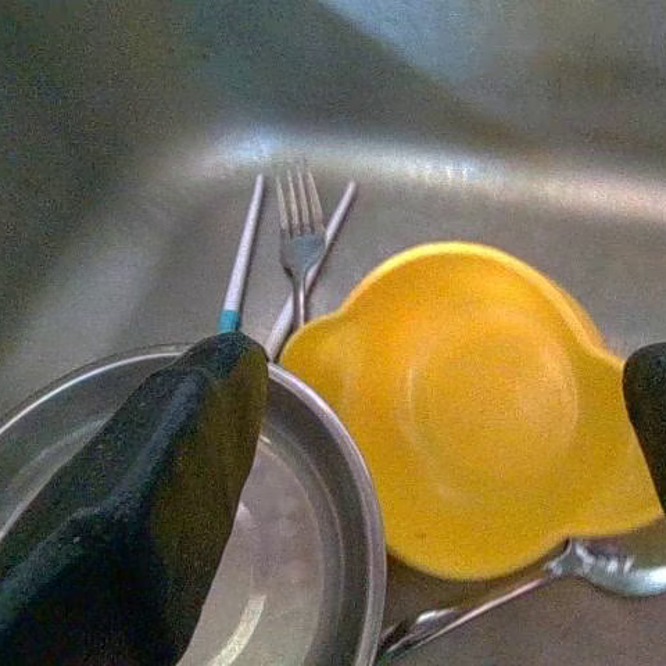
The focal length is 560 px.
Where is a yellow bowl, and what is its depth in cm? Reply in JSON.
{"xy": [471, 403], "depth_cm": 20.2}
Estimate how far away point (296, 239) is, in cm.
26.8
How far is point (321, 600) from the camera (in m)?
0.179
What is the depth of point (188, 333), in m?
0.248
